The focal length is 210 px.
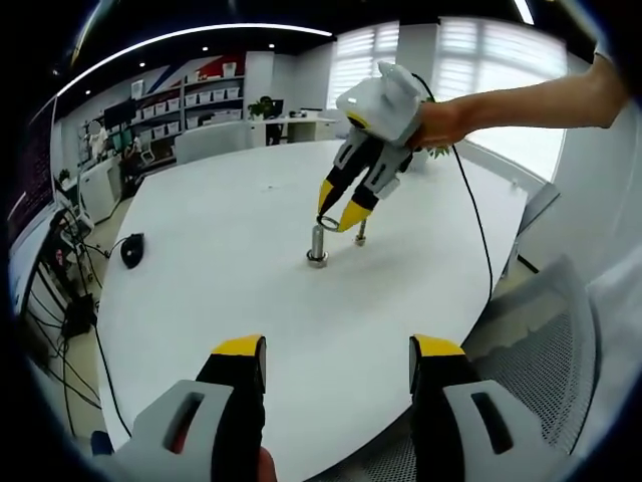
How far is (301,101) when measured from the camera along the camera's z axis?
4.27m

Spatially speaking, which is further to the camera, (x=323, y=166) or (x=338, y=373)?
(x=323, y=166)

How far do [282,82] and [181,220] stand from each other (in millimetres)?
5234

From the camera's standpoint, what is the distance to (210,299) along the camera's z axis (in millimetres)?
267

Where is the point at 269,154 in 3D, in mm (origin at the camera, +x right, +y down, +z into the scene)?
(-300, -438, 925)

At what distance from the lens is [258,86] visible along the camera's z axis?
340.8cm

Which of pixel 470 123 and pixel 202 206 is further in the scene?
pixel 202 206

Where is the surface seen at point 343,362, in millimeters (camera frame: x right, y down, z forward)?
(13, 134, 219)

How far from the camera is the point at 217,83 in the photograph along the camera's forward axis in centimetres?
298.5

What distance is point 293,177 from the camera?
664 millimetres

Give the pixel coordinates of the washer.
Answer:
(330, 224)

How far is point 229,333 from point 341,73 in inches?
181.09

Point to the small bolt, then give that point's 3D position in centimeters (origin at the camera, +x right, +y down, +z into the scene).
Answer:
[360,238], at (5.4, -1.3, 39.6)

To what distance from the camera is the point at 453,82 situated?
1.78 metres

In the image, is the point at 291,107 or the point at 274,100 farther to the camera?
the point at 291,107

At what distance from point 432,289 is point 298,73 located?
5779mm

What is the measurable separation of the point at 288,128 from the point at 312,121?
2.283ft

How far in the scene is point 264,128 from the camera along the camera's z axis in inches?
95.17

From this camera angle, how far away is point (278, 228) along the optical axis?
1.389 ft

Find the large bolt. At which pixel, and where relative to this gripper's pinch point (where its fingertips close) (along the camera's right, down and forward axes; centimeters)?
(318, 248), offset (-2.4, -5.4, 21.1)
